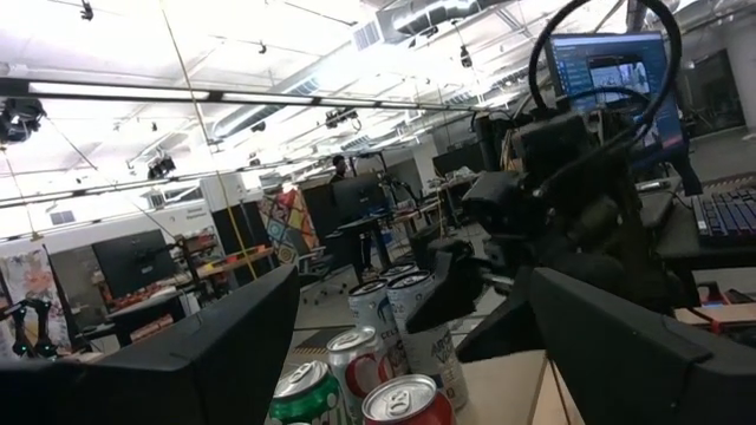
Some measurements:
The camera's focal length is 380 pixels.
Euclidean distance, fingertips → the like red can at column 405, row 401 (cm)? A rough figure will do. Format: JSON
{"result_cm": 18}
For the fingers to point straight at the tall can at column 429, row 346, how much horizontal and vertical travel is needed (cm)? A rough figure will do. Format: JSON Count right and down as positive.
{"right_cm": 4, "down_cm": 23}
The silver can at column 358, row 360, relative to the gripper: left side or right side? Format: JSON
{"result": "left"}
What is the depth gap between the gripper fingertips and the silver can at column 358, row 360, along the approach direction only (cm)? A rough figure will do. Format: JSON
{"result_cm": 21}
How far does the green can at column 308, row 399 sit from the gripper fingertips (cm)? A rough figure will do. Format: JSON
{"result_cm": 26}
What is the vertical displacement of the silver can at column 358, row 360 from the gripper axis in the gripper's own frame (cm)? A rough figure will do. Format: JSON Use signs: + is down.
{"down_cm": 21}
how far ahead of the gripper tips is the tall can at column 429, row 346 along its axis
I need it in cm. A rough figure will do. Format: JSON
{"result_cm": 26}
